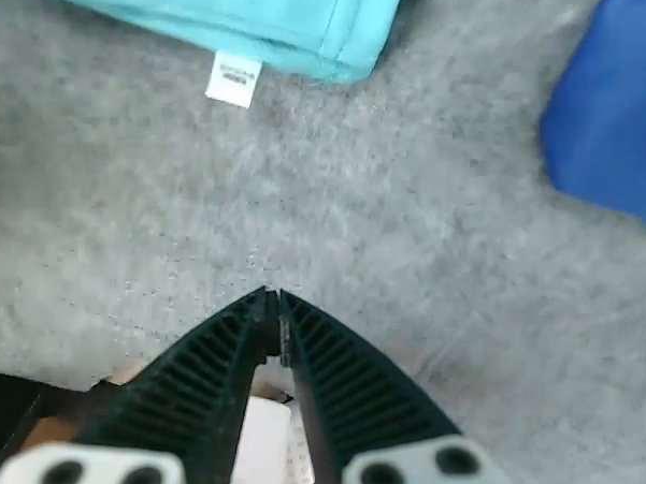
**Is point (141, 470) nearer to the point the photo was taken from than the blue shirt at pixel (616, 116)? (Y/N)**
Y

